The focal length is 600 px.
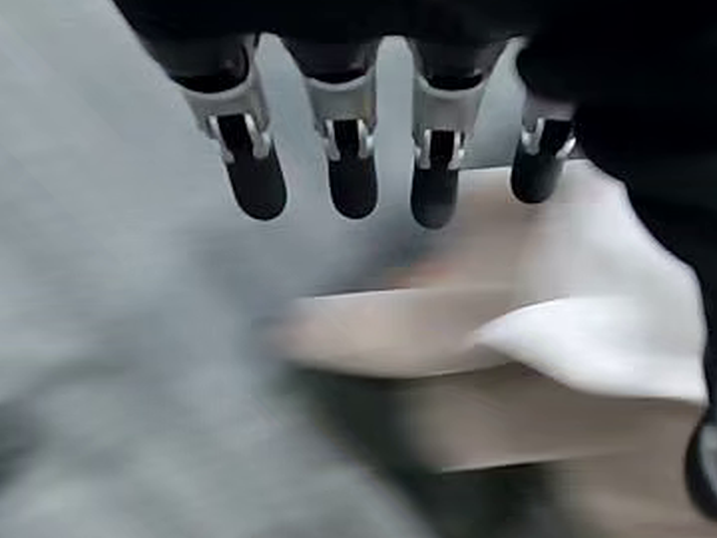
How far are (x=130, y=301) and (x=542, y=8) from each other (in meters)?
0.573

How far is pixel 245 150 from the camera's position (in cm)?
15.1

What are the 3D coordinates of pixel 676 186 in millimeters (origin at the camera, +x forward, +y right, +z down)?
(68, 37, -10)

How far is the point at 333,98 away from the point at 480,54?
0.040 m

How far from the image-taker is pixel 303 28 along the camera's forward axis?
0.088 m

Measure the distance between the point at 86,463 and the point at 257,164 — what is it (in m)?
0.512

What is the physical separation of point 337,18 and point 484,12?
0.078 feet

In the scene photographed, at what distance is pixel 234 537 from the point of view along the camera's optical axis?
619 millimetres

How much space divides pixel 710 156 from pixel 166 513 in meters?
0.628

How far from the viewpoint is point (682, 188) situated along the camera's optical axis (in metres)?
0.067

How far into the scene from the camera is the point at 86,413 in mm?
572

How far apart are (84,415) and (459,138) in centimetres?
52.1

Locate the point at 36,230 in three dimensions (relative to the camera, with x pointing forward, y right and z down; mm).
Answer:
(560, -288, -36)

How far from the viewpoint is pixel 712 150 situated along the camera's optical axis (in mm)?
62

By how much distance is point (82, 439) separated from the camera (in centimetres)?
57.0

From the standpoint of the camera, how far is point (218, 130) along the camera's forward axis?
14.3 cm

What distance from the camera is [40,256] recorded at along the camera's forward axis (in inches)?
22.08

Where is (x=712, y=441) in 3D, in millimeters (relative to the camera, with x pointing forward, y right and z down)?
(99, 60, 29)
